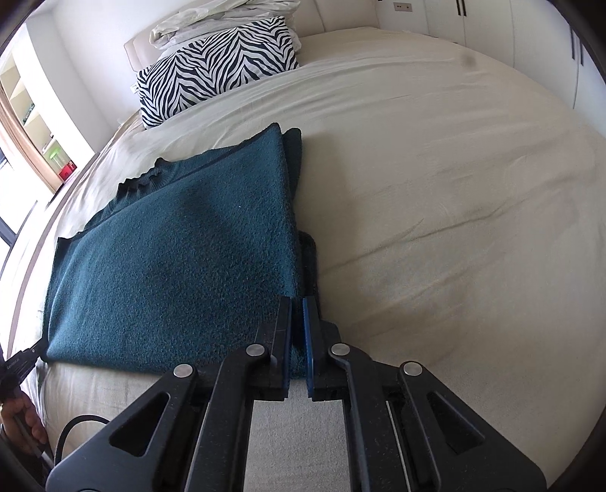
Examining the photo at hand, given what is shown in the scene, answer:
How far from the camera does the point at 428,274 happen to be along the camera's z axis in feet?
0.46

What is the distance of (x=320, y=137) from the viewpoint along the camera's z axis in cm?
27.3

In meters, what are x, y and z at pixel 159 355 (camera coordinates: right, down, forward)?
(-0.111, 0.090, 0.153)

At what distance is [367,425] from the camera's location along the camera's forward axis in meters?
0.05

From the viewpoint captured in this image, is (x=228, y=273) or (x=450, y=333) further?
(x=228, y=273)

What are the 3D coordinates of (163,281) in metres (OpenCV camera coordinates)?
(-0.121, 0.034, 0.189)

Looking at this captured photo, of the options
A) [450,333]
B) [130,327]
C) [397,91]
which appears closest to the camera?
[450,333]

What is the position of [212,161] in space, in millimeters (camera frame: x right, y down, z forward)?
(-114, -115, 295)

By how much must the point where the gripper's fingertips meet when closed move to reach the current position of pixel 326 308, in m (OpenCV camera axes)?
(0.019, 0.005, 0.021)

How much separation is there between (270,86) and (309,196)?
478 mm

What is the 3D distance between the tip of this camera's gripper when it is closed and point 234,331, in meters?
0.05

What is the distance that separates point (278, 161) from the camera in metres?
0.23

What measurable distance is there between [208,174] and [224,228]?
4.46 inches

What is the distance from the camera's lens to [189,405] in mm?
54

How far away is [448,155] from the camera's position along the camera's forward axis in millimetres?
197

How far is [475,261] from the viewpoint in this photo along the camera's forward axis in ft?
0.43

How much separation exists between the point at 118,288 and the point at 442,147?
392mm

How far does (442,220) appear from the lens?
0.520ft

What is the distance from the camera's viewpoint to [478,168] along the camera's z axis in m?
0.18

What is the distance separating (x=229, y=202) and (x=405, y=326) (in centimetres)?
18.8

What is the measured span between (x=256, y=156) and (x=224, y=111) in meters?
0.33

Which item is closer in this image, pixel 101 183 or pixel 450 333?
pixel 450 333

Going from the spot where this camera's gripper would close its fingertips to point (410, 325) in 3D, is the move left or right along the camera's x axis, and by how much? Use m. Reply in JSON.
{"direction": "right", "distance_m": 0.070}

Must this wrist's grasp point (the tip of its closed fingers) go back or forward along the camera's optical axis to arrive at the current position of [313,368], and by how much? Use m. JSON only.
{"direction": "back", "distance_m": 0.056}

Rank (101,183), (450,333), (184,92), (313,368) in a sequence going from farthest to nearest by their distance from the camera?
(184,92) > (101,183) > (450,333) > (313,368)

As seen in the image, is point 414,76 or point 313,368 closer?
point 313,368

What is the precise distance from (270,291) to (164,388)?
0.340 ft
